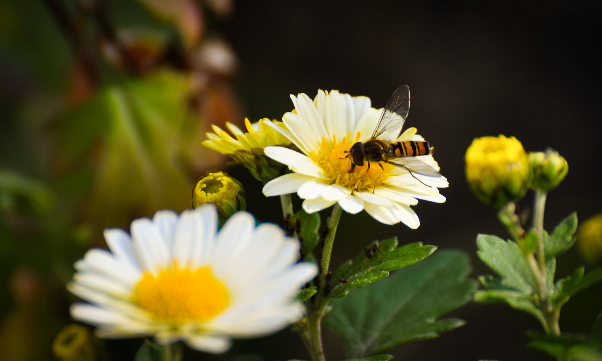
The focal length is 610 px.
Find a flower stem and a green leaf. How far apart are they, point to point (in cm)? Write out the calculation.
Flower stem: at (541, 264), depth ≈ 8.9 cm
Green leaf: at (376, 264), depth ≈ 8.9 cm
Gap across the image ≈ 2.4 cm
Depth gap = 8.9 - 8.9 = 0.0 cm
Total distance = √(gap across the image² + depth gap²) = √(2.4² + 0.0²) = 2.4 cm
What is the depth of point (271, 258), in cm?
7.3
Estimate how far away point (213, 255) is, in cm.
7.8
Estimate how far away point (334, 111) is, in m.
0.096
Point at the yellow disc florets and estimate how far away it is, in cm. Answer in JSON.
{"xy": [182, 295], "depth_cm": 7.4}
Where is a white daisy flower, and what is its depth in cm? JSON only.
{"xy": [192, 280], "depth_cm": 7.6}
